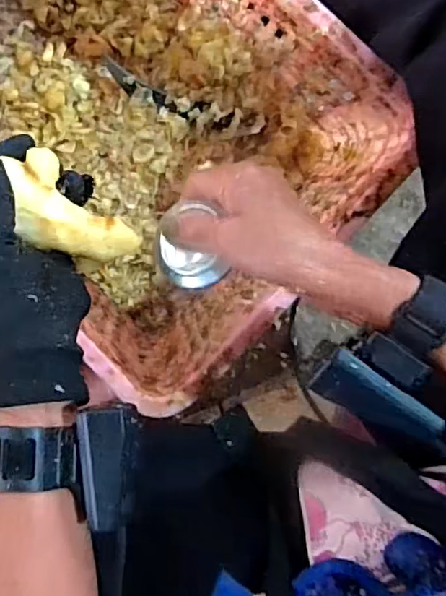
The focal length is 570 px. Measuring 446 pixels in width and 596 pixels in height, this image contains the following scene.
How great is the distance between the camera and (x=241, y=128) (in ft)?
1.987

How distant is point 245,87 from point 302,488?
0.405 metres

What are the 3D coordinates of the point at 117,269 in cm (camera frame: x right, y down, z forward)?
(-13.6, -3.9, 69.4)

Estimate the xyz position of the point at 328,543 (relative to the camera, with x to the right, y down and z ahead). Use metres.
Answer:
(0.055, 0.140, 0.375)

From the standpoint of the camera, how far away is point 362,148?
0.589 metres

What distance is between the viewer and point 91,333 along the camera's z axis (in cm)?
50.0

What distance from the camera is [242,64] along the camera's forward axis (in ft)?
1.965

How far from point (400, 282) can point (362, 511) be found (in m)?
0.140

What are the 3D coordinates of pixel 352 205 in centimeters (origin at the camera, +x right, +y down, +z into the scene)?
(10.2, -8.2, 50.0)

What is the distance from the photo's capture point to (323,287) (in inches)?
13.61

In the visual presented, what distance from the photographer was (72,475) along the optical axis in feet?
1.135

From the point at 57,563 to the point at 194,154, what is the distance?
43.3cm

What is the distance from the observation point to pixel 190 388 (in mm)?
501

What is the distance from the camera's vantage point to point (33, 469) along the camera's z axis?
0.333 m

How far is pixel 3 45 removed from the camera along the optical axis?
0.656 meters
